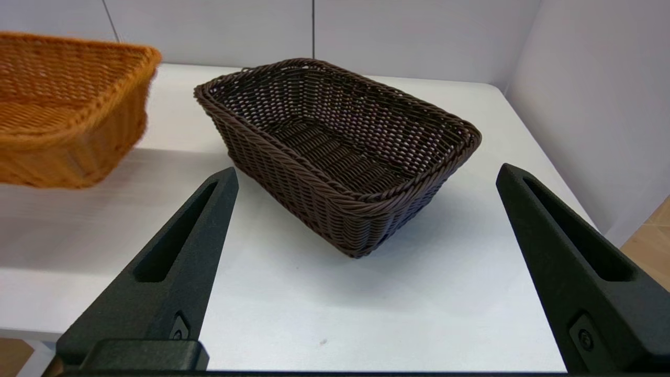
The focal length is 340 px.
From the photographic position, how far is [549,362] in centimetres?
28.8

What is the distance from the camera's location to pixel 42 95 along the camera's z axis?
44.4 cm

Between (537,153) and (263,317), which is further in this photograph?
(537,153)

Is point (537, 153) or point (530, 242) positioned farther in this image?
point (537, 153)

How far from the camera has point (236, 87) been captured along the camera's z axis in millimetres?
480

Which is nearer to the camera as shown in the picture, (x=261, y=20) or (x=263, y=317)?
(x=263, y=317)

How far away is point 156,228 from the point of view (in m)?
0.385

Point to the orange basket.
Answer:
(68, 115)

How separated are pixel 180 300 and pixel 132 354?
0.022m

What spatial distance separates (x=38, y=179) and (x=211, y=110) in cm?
19.3

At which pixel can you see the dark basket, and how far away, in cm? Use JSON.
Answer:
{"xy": [340, 152], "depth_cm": 51.5}

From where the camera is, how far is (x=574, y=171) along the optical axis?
0.509 m

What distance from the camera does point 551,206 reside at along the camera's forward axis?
10.1 cm

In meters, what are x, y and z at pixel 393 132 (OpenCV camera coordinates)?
(0.127, -0.096, 0.479)

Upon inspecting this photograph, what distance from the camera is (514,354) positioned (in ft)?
0.959

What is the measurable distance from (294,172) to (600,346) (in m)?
0.266

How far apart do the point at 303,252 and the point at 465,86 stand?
1.989 ft

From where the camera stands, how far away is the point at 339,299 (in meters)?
0.327

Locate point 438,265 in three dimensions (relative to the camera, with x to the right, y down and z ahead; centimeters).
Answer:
(14.7, 7.2, 36.5)
